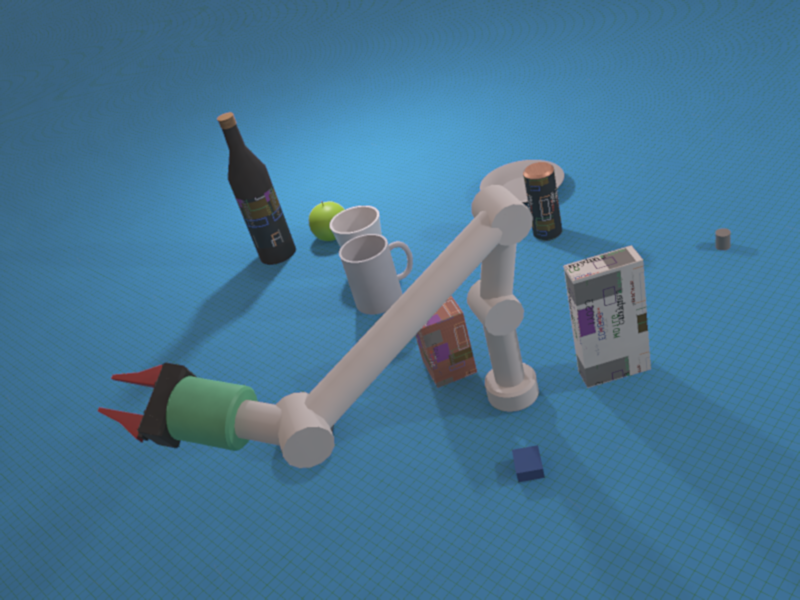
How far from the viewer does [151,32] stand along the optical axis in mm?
3255

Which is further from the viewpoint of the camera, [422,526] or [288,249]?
[288,249]

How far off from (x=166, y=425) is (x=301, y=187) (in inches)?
40.75

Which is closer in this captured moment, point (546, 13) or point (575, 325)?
point (575, 325)

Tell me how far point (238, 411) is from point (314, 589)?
10.28 inches

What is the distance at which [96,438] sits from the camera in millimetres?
1306

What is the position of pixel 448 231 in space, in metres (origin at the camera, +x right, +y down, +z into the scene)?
(0.092, -0.130, 1.553)

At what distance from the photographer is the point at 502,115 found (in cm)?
190.2

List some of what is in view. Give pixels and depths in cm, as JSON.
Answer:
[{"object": "mug", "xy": [373, 273], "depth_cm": 134.8}, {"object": "bottle", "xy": [256, 197], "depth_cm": 151.9}]

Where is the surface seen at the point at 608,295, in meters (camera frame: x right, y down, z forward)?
(0.269, -0.006, 1.055)

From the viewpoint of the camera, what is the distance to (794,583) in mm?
850

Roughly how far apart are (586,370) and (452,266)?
29.7 cm

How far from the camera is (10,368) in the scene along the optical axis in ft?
5.017

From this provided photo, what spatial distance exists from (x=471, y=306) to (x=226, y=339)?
54.4cm

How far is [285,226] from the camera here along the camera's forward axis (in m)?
1.587

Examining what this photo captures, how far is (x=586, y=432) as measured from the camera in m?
1.078

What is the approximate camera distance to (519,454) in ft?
3.450

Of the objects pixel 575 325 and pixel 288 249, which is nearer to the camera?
pixel 575 325
